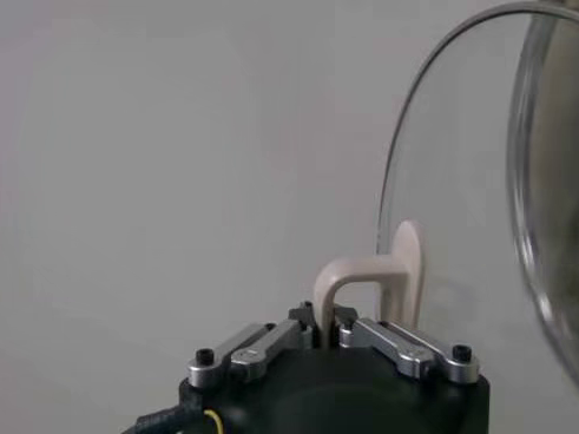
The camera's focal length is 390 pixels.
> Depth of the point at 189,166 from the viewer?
54.6 centimetres.
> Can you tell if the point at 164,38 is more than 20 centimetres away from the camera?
Yes.
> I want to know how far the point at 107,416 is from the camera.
62.8 centimetres.
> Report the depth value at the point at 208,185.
54.5 centimetres.
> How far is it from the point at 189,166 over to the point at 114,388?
37.5 centimetres.
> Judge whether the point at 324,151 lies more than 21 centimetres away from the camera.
Yes.
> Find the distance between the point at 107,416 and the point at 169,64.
55.5 centimetres.
